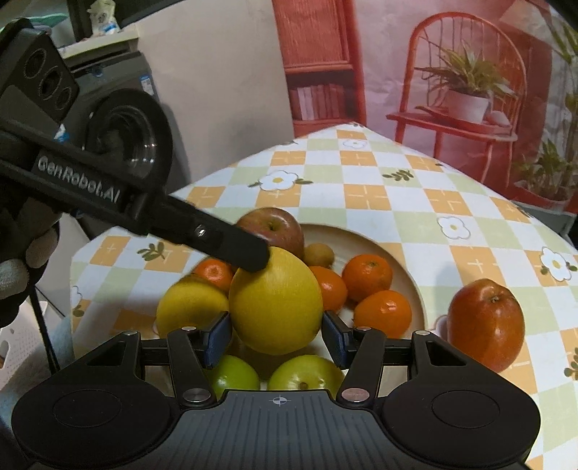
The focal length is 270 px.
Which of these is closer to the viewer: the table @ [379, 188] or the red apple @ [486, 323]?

the red apple

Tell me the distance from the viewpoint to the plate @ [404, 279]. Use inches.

Somewhere near 7.5 in.

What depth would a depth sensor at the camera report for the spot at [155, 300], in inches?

Somewhere near 9.6 in.

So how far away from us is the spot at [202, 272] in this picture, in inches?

Estimated at 8.5 in.

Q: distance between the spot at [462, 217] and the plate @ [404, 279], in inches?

My estimate is 6.2 in.

